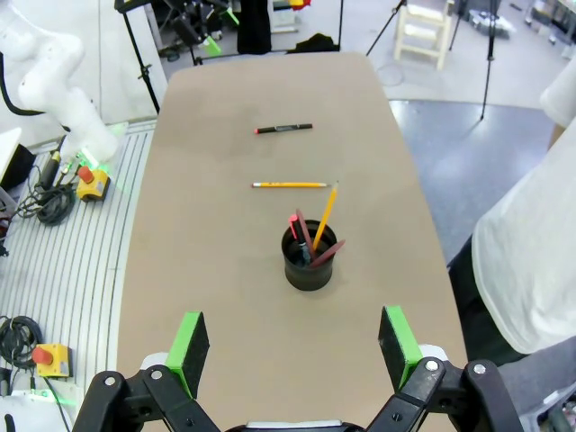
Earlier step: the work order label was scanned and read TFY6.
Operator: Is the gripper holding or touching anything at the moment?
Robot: No, nothing
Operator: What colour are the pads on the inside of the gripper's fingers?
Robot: The pads are black with bright green edges.
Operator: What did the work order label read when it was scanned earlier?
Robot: TFY6
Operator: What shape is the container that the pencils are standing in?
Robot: A round cylinder
Operator: The pen holder at 307,268 is less than 1000 mm from camera, true?
Robot: yes
Operator: Measure the pen holder at 307,268 to the spot at 282,175, straight line. Use a full sentence.
Robot: The 3D distance between the pen holder at 307,268 and the spot at 282,175 comes to 266 mm.
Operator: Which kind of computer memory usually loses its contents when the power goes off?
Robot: RAM
